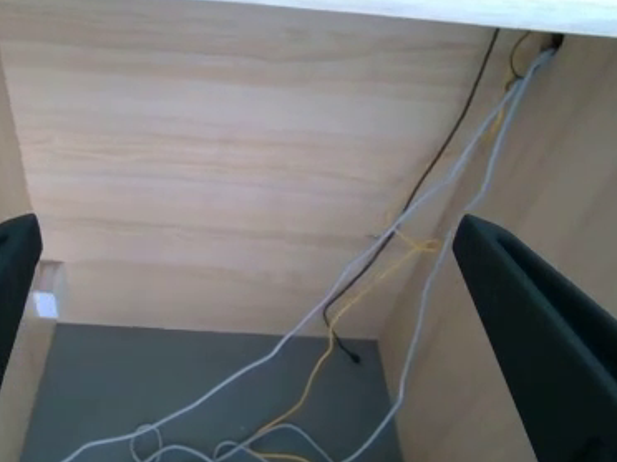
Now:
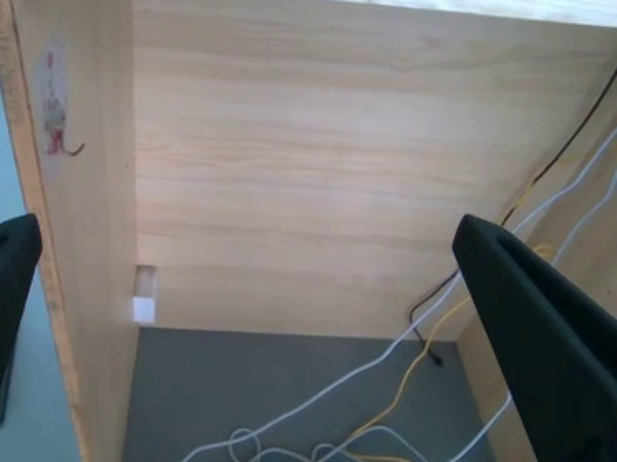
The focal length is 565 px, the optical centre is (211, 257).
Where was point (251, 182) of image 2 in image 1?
[139, 176]
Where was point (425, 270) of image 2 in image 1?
[331, 266]
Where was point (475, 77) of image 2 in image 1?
[345, 68]
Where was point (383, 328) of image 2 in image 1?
[295, 325]
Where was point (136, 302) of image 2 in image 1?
[39, 297]
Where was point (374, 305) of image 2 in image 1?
[287, 302]
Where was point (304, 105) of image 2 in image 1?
[177, 97]
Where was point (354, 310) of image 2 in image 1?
[268, 307]
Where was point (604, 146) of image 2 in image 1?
[484, 139]
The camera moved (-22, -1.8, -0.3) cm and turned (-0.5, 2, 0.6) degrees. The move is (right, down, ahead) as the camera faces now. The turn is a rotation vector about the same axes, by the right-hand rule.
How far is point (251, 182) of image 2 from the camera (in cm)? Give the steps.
In image 1: (139, 176)
Lens distortion: small
Without the rotation = (139, 176) rotated by (0.5, -2, -0.6) degrees = (118, 171)
Parallax in x = 118 - 251 = -133 px
Pixels from centre = 118 - 211 = -93 px
Depth = (focal length * move right - pixels from centre * move ahead) / parallax = (565 * (-22) - (-93) * (-0.3)) / (-133) = (-12430 - 27.9) / (-133) = -12457.9 / (-133) = 93.7 cm
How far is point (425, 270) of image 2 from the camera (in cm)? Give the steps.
In image 1: (331, 266)
Lens distortion: small
Without the rotation = (331, 266) rotated by (0.5, -2, -0.6) degrees = (311, 260)
Parallax in x = 311 - 425 = -114 px
Pixels from centre = 311 - 211 = 100 px
Depth = (focal length * move right - pixels from centre * move ahead) / parallax = (565 * (-22) - 100 * (-0.3)) / (-114) = (-12430 - (-30)) / (-114) = -12400 / (-114) = 108.8 cm
